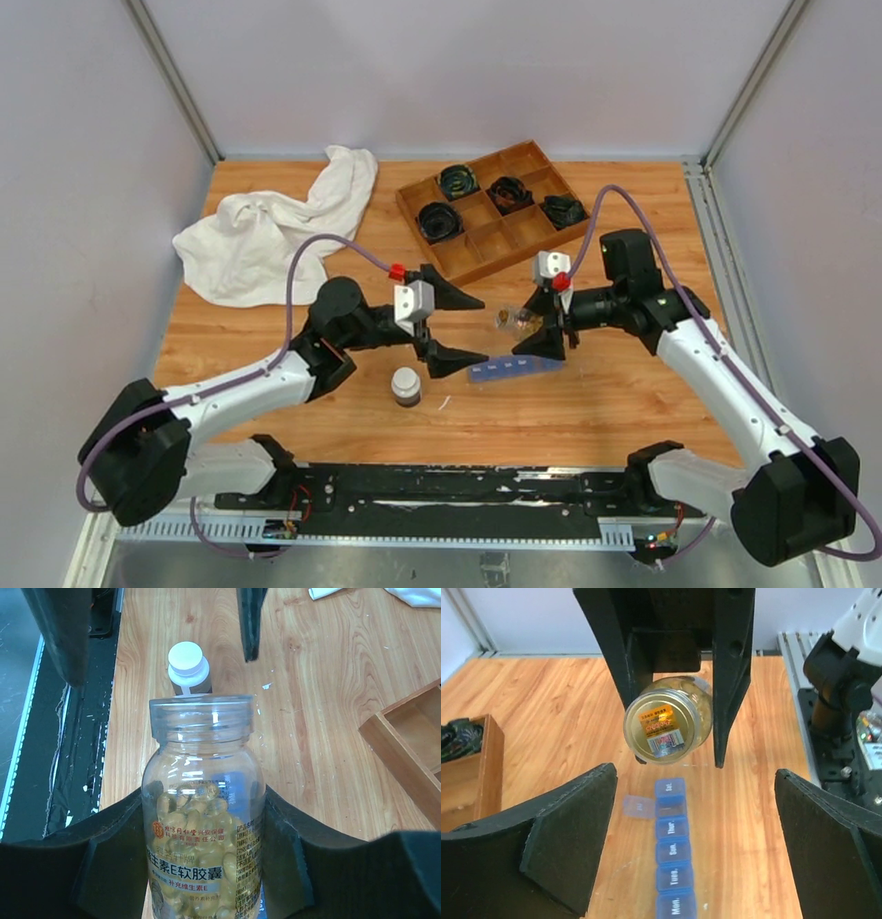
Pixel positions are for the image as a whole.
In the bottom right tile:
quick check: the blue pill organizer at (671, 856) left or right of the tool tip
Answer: left
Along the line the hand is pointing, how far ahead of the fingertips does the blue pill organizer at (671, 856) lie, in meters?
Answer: 0.03 meters
